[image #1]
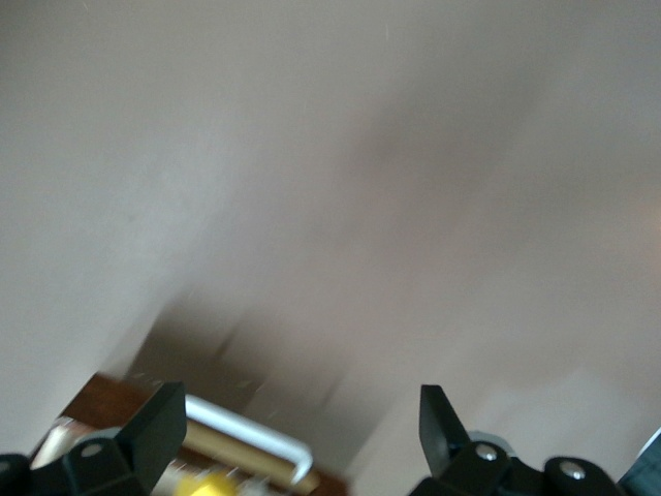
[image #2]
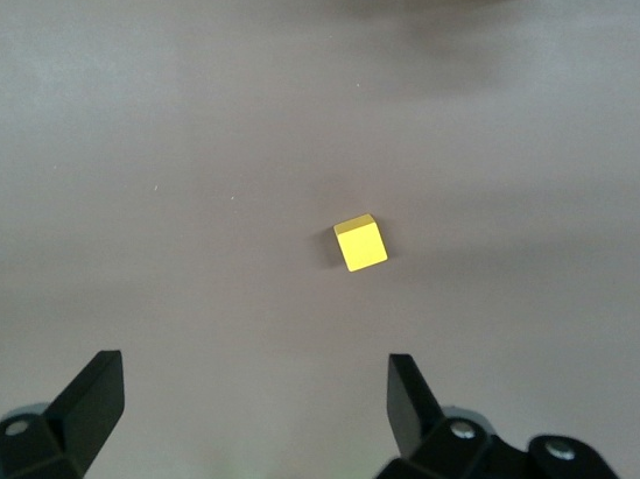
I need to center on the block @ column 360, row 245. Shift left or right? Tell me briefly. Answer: Right, as far as I can tell.
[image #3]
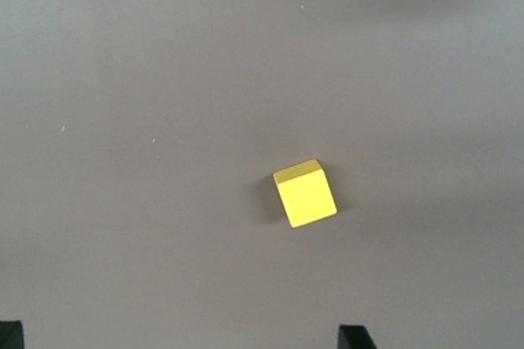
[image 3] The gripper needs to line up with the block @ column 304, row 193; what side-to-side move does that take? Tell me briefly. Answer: I'd say 3.9 inches right.
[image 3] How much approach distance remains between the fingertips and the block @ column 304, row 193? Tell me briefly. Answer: Something like 14.8 inches.
